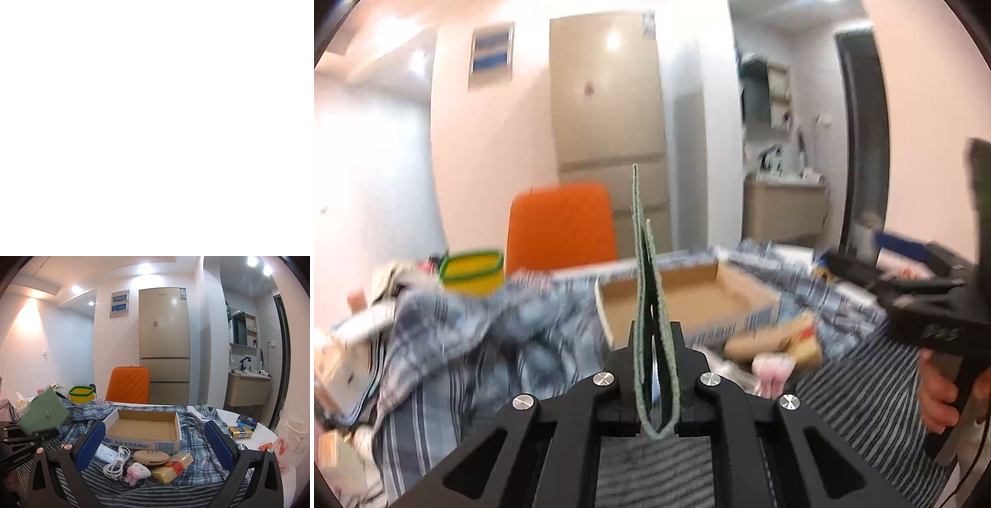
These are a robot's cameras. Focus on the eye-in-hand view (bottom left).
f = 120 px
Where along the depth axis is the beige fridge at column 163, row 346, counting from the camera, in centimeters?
Seen from the camera, the beige fridge at column 163, row 346 lies at a depth of 114.0 centimeters.
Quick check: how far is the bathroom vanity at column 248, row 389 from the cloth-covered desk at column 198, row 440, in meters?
The straight-line distance between the bathroom vanity at column 248, row 389 and the cloth-covered desk at column 198, row 440 is 1.386 meters.
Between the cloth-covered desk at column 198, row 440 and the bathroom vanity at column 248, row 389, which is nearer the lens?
Depth-wise, of the bathroom vanity at column 248, row 389 and the cloth-covered desk at column 198, row 440, the nearer is the cloth-covered desk.
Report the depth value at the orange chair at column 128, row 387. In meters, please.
The orange chair at column 128, row 387 sits 0.832 meters from the camera.
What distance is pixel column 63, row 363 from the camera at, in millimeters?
The camera sees pixel column 63, row 363 at a depth of 2229 millimeters.
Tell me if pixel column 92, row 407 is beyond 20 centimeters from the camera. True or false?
True
